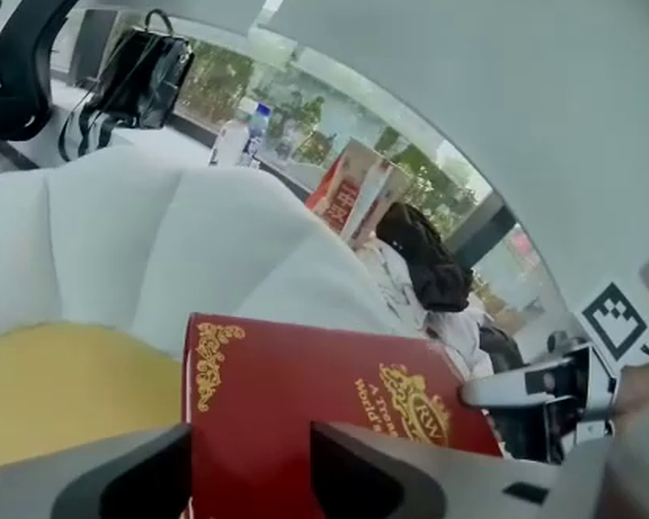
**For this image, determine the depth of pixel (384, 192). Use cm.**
63.8 cm

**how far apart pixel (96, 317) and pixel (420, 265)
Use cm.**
70.7 cm

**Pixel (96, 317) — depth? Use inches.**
10.4 in

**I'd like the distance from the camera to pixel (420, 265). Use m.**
0.609 m

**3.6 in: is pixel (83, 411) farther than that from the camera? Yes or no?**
yes

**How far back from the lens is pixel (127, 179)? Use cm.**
30.6 cm

